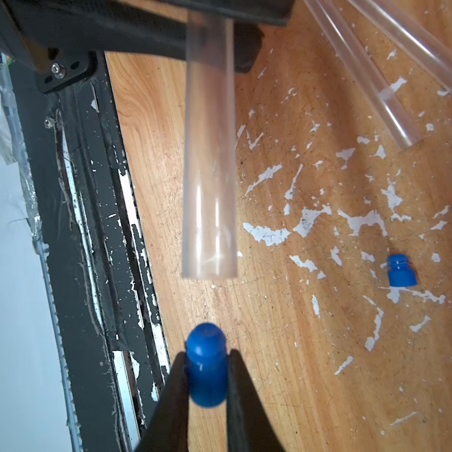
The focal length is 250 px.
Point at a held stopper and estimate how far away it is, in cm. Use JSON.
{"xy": [206, 366], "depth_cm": 7.8}
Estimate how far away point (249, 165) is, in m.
0.218
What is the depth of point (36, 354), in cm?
27.9
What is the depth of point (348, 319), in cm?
19.9
